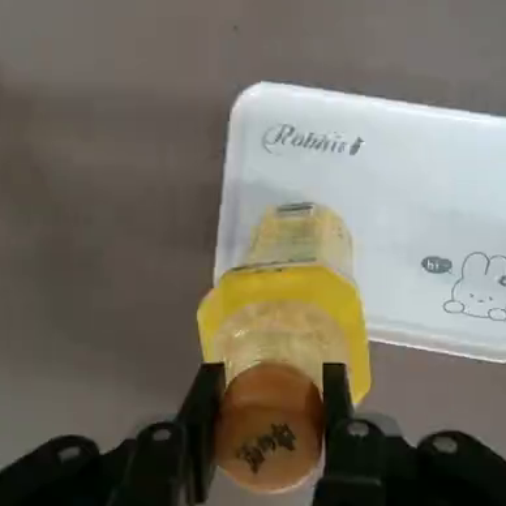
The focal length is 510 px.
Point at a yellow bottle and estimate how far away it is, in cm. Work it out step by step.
Pixel: (283, 314)
Endpoints: (205, 358), (365, 336)
Size in the image = √((365 − 205)² + (358 − 336)²) = 162 px
Actual size ≈ 5.9 cm
Depth = focal length × actual size / size in the image = 510 × 5.9 / 162 = 18.6 cm
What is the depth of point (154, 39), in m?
0.44
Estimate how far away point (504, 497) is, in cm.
8.6
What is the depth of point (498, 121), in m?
0.42
